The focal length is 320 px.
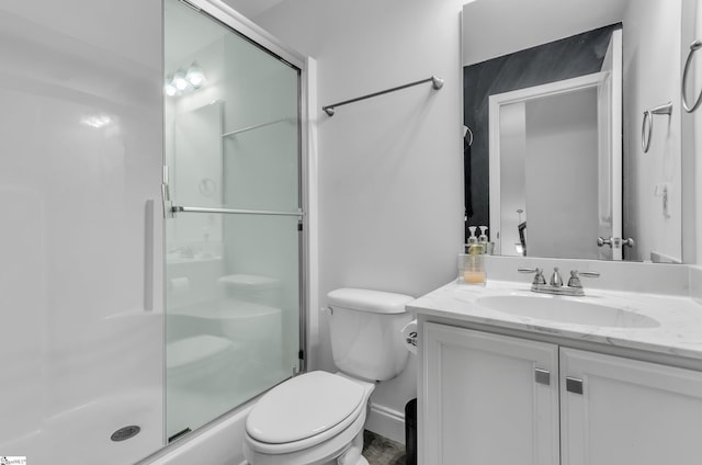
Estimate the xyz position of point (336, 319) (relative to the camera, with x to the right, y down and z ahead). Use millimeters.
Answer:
(-73, 428, 1561)

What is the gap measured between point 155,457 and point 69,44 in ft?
5.49

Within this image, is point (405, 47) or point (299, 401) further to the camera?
point (405, 47)

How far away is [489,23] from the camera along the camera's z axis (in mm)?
1331

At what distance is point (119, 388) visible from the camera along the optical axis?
141cm

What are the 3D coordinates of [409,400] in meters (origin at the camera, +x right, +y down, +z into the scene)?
(0.28, 0.81, 1.53)

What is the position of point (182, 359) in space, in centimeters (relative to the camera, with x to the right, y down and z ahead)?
(-71, 54, 135)

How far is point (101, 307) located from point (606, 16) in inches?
90.7

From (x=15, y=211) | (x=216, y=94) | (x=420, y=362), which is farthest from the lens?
(x=216, y=94)

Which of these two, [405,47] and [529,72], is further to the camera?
[405,47]

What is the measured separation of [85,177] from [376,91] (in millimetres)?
1368

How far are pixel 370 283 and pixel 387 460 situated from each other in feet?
2.65

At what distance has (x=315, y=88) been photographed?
1859mm

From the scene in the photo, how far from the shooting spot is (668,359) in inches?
26.3

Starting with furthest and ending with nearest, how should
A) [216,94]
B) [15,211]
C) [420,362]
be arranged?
[216,94] → [15,211] → [420,362]

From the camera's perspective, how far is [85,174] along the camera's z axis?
1323mm

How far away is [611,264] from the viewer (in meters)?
1.13

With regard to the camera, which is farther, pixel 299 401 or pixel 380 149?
pixel 380 149

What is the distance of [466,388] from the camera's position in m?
0.89

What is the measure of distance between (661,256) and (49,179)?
2.22 metres

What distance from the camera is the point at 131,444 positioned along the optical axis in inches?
51.4

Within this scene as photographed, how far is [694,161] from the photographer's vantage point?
947 mm

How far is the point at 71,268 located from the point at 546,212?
6.36ft
